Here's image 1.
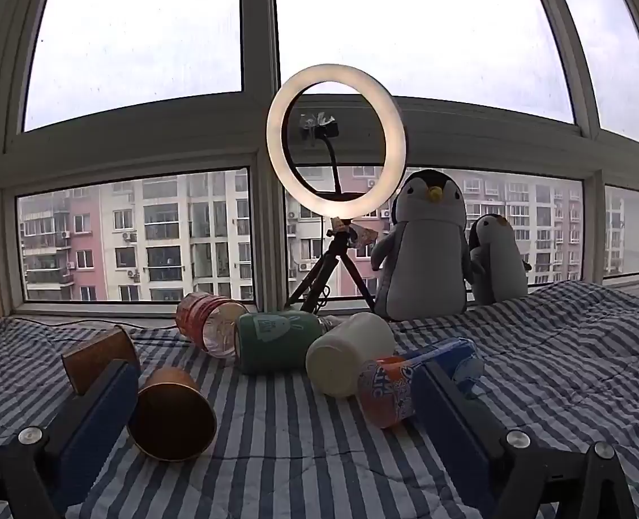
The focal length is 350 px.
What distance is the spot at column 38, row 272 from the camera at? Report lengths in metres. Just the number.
0.692

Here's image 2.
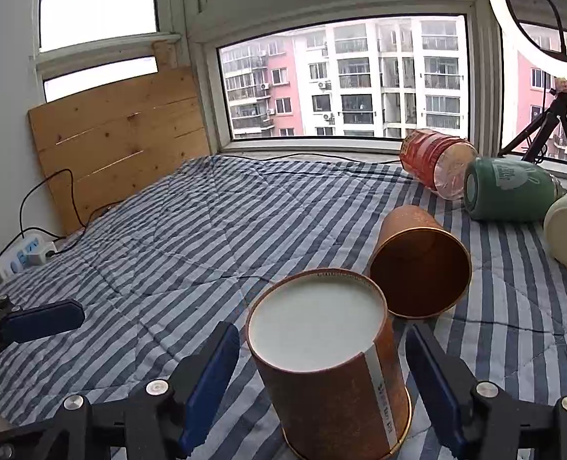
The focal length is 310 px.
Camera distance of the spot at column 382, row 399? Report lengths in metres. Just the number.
0.101

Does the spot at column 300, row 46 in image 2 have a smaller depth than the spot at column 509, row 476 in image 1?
No.

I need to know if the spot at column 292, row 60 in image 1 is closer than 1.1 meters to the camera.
Yes.

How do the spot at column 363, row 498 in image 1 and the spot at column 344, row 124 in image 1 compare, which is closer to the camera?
spot at column 363, row 498 in image 1

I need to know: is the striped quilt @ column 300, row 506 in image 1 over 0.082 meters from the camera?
Yes.

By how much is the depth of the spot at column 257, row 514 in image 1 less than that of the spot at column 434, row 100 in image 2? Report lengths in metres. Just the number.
0.370

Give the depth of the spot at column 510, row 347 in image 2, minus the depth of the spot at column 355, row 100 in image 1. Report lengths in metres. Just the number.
-0.478

